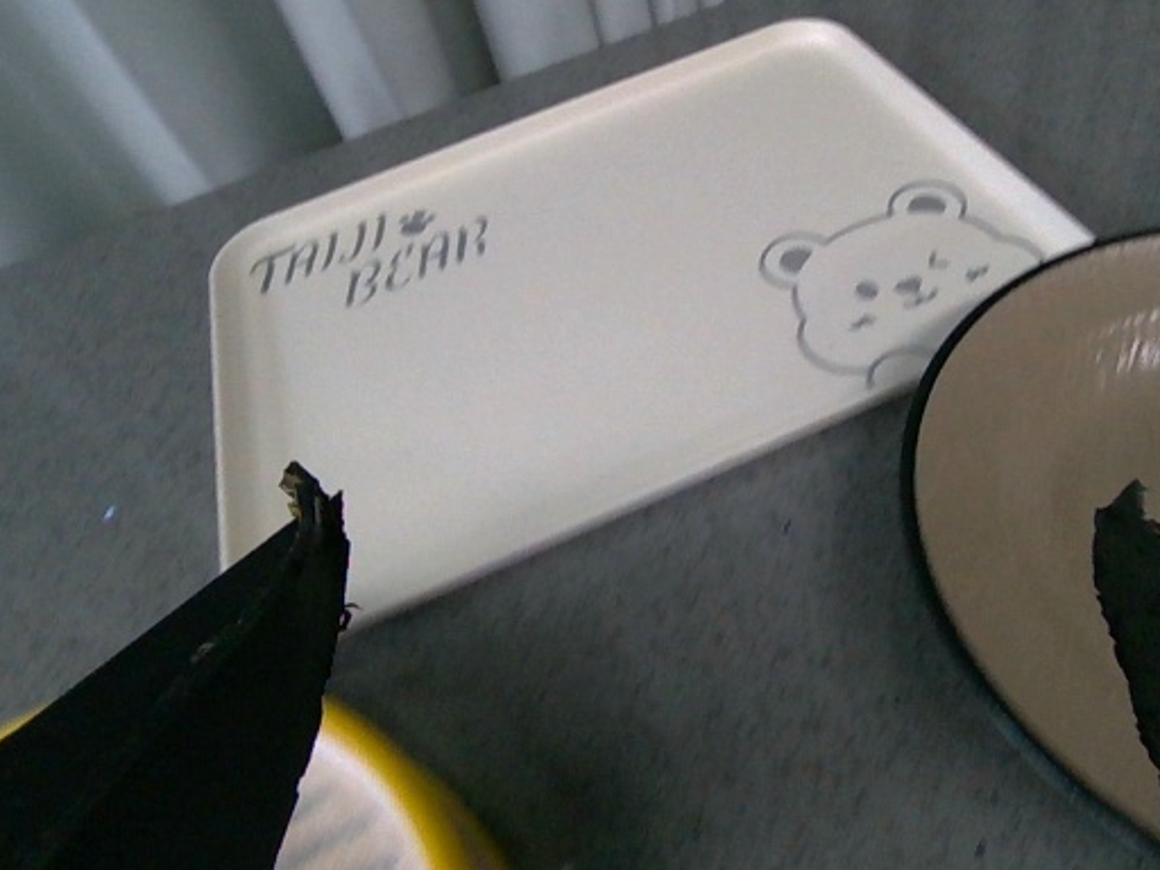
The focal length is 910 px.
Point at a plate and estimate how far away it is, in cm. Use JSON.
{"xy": [567, 316], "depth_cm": 43.0}
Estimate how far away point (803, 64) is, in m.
0.54
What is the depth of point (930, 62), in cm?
51.9
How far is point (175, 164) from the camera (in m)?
0.56
